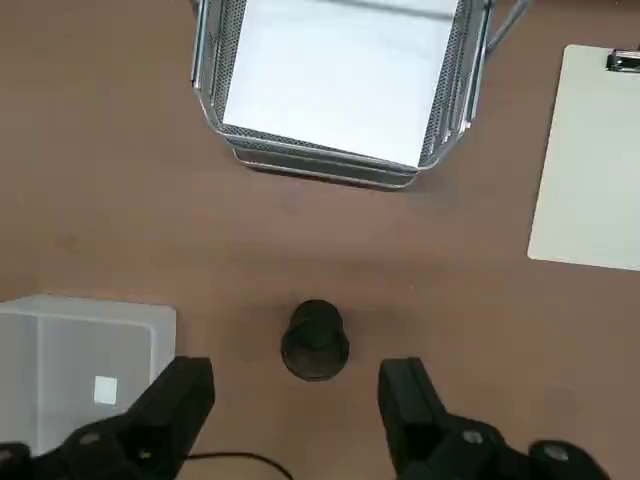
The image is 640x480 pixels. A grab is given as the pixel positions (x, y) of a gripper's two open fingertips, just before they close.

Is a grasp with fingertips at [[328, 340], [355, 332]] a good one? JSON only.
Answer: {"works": true}

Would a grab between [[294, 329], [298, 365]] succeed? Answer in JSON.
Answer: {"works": false, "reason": "too_narrow"}

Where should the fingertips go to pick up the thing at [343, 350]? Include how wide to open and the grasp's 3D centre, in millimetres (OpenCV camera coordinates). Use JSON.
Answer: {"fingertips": [[278, 355], [313, 340]], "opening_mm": 53, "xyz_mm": [-37, 144, 537]}

